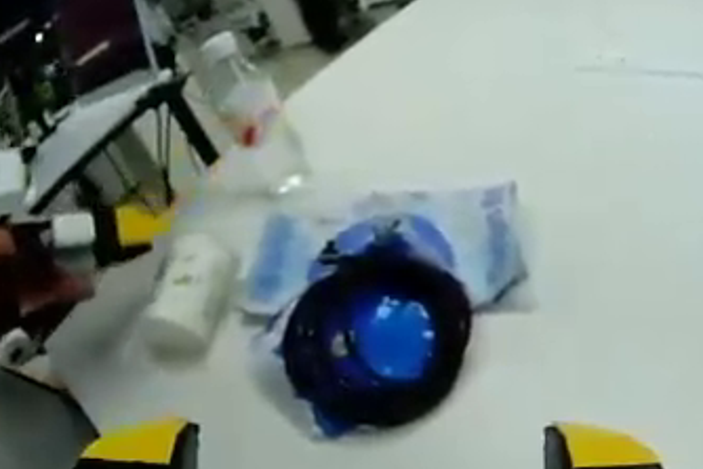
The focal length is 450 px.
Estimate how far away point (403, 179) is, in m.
0.415
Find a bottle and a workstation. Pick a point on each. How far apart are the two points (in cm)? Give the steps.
Bottle: pixel (243, 93), depth ≈ 41.1 cm
Workstation: pixel (491, 301), depth ≈ 27.3 cm
Difference in the image plane ≈ 26.3 cm
Depth difference = 41.1 − 27.3 = 13.8 cm
Distance = √(difference in the image plane² + depth difference²) = √(26.3² + 13.8²) = 29.7 cm
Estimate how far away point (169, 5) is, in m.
4.048
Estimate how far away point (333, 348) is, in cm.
26.6
